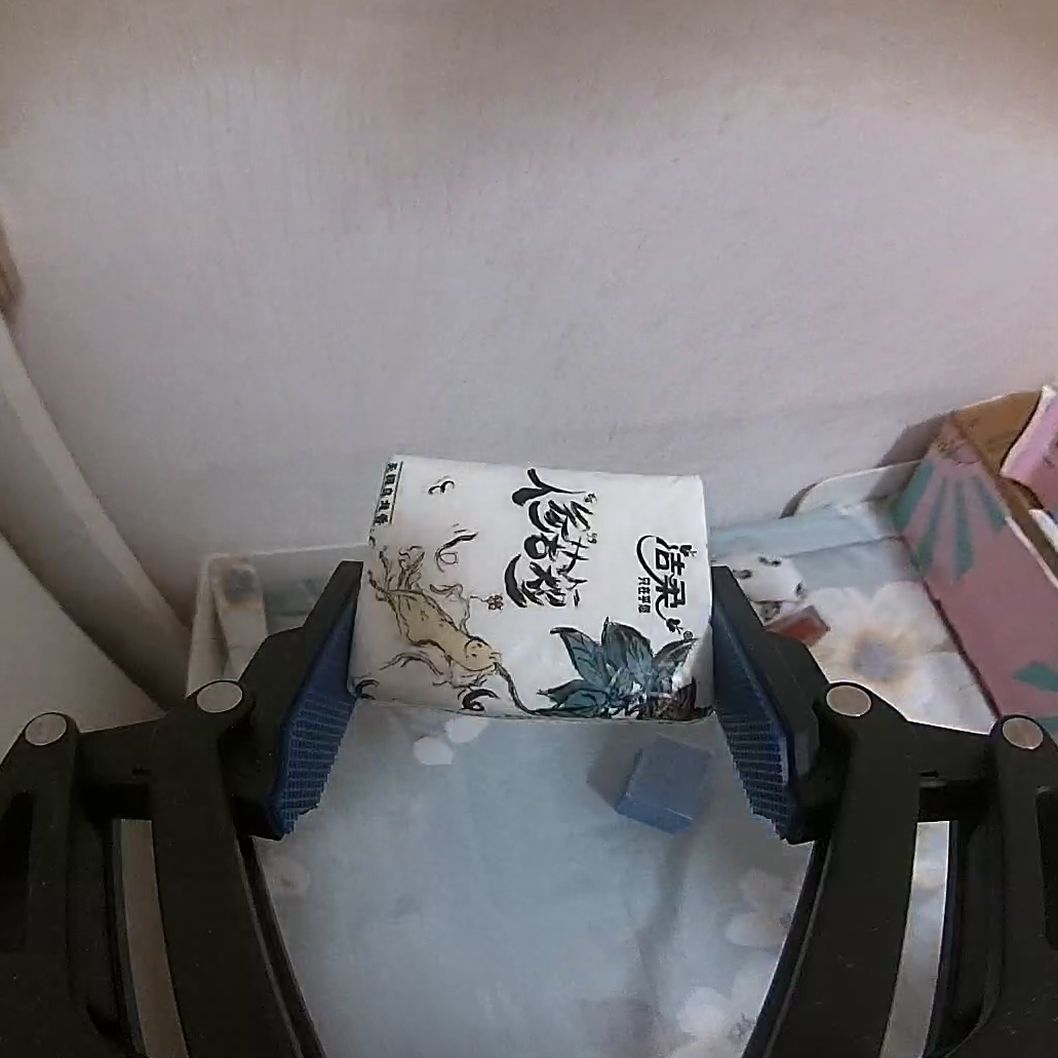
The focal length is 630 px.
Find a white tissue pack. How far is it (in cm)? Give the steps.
Position in the image: (530, 595)
Edges: (361, 580), (710, 605)
Apparent size = sqrt((710 - 361)^2 + (605 - 580)^2) = 350 px
Physical size ≈ 6.0 cm
Depth = focal length * physical size / apparent size = 630 * 6.0 / 350 = 10.8 cm
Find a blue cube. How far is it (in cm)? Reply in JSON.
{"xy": [663, 788], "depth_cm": 29.4}
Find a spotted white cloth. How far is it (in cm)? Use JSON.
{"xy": [781, 580], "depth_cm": 40.1}
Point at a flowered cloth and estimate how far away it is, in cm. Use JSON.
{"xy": [536, 897], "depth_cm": 26.1}
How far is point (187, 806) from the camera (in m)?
0.054
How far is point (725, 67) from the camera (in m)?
0.217
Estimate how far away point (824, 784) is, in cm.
6.4
